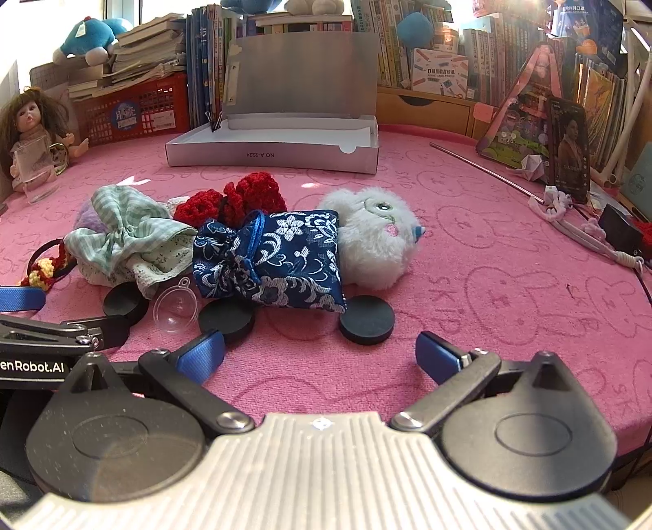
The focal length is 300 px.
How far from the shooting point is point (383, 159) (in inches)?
16.17

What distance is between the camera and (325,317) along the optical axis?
0.179 metres

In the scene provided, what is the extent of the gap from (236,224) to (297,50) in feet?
1.628

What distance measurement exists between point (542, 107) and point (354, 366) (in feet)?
1.703

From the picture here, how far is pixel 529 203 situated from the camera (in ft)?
1.043

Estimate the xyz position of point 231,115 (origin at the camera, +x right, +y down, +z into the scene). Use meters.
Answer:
(-0.185, -0.291, 0.542)

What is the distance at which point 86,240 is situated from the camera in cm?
16.3

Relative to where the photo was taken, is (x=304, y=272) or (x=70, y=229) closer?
(x=304, y=272)

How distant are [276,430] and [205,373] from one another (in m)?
0.066

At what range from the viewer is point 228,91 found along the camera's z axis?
0.540 metres

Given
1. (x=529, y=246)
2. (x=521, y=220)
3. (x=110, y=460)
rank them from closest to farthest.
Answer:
1. (x=110, y=460)
2. (x=529, y=246)
3. (x=521, y=220)

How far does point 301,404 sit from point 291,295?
58 mm

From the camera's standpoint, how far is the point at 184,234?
0.188 m

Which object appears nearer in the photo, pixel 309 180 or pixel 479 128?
pixel 309 180

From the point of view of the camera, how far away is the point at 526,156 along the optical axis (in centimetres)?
38.2

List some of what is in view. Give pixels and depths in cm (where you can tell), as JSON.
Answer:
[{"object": "white plush", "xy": [375, 236], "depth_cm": 18.3}, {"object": "clear plastic half-ball", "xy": [175, 307]}, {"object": "metal rod", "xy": [485, 171], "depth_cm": 40.3}, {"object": "blue floral pouch", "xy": [272, 261], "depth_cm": 16.9}]

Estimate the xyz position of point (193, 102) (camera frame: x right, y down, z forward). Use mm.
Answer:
(-288, -351, 566)

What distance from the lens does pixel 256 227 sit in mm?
178
